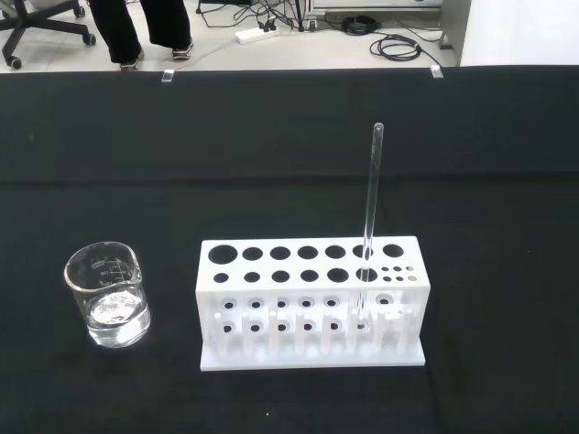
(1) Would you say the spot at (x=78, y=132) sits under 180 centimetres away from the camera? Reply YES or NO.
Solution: YES.
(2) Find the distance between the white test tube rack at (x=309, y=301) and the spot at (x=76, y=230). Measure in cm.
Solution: 34.2 centimetres.
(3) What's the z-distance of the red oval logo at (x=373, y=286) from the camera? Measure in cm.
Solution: Not visible.
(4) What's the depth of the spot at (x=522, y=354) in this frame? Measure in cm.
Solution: 58.7 centimetres.
